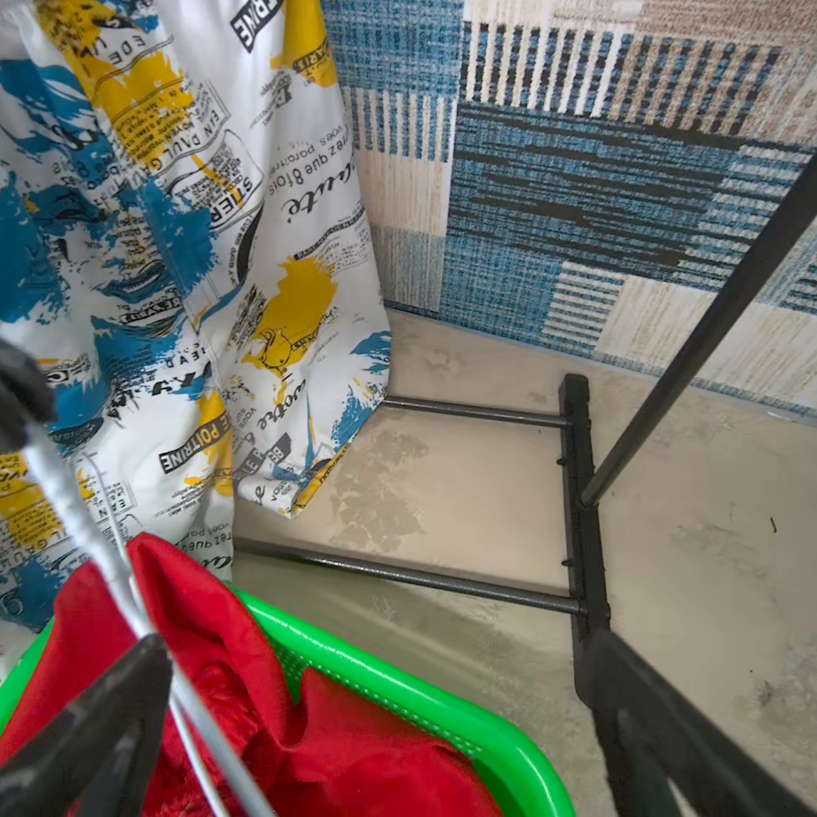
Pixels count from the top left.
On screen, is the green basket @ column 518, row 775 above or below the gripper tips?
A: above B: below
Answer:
B
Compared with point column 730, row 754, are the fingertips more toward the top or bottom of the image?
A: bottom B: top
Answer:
B
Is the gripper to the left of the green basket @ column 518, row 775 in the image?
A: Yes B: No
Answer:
A
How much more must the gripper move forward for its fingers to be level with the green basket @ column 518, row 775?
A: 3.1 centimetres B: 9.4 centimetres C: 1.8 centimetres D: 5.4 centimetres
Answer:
B
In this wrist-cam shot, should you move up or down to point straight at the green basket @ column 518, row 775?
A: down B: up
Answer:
A
